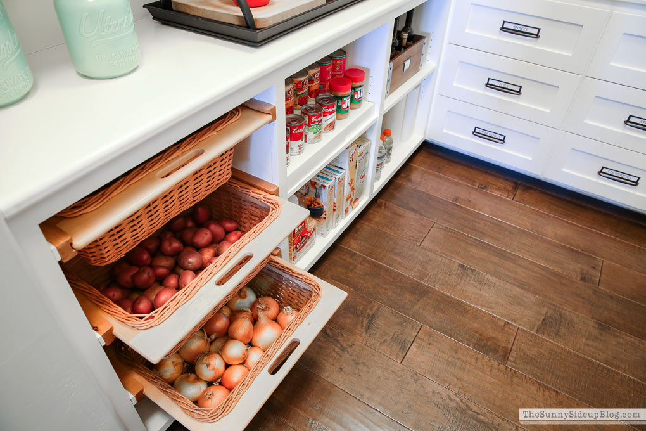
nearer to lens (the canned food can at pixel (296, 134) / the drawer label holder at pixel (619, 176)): The canned food can
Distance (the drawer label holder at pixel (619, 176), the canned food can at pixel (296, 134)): 1.05 m
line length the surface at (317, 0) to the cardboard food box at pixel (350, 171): 0.49 m
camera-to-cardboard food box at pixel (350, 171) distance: 1.55 m
